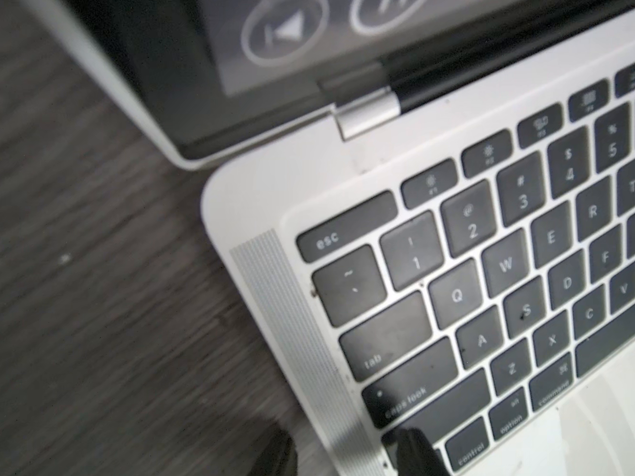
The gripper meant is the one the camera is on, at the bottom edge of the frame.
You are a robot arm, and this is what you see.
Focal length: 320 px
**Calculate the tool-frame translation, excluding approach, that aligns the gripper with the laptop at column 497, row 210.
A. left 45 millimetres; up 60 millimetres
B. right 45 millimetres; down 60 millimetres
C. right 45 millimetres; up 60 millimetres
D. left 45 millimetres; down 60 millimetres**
C

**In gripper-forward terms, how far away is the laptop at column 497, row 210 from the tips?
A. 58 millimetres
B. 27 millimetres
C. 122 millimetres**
B

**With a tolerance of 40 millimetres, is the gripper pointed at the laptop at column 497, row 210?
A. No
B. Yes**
A

